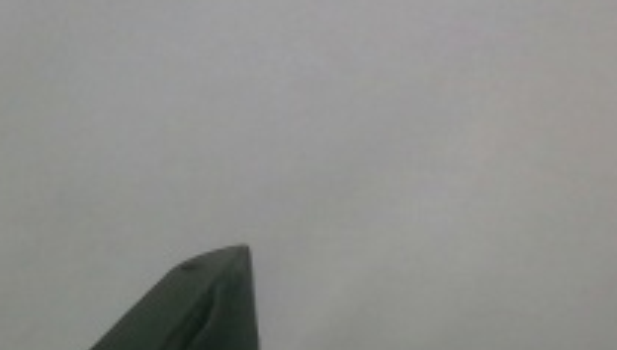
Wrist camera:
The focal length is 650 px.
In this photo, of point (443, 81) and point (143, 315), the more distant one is point (443, 81).
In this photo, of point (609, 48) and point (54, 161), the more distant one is point (609, 48).
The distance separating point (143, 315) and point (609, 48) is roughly 190 mm.
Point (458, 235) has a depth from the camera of 182 mm.
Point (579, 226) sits 187 mm from the camera.
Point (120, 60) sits 191 mm from the camera.
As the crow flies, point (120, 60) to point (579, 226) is 141 mm.
